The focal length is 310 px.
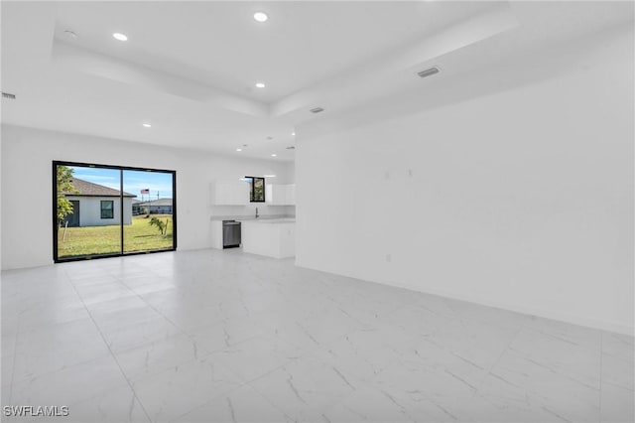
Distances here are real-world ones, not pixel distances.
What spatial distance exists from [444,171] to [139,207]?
311 inches

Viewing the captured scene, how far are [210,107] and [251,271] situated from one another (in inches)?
113

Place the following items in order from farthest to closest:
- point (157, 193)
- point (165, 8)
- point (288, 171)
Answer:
point (288, 171) → point (157, 193) → point (165, 8)

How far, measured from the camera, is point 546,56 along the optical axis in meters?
3.25

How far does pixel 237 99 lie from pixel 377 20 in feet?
8.91

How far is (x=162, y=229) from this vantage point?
9.06 meters

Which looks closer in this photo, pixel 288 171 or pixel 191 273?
pixel 191 273

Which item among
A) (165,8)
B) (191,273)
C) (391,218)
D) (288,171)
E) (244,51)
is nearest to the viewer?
(165,8)

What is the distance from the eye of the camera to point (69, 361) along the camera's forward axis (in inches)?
92.3

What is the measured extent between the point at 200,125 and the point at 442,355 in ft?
18.0

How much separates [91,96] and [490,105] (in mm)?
5318

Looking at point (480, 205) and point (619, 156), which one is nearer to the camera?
point (619, 156)

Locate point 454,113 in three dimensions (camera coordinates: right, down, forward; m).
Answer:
(1.74, -1.24, 3.91)

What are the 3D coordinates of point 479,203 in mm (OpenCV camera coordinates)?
(1956, -102, 3717)

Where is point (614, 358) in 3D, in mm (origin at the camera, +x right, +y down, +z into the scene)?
(2299, 1140, 2385)

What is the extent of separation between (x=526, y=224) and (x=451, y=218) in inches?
31.8

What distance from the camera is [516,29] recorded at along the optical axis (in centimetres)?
288

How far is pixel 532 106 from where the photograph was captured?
332 centimetres

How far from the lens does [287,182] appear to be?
35.4 feet

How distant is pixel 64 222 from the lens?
7184mm

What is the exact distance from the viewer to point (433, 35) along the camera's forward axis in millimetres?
3309

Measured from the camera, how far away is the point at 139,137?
6.99m

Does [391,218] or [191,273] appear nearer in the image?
[391,218]
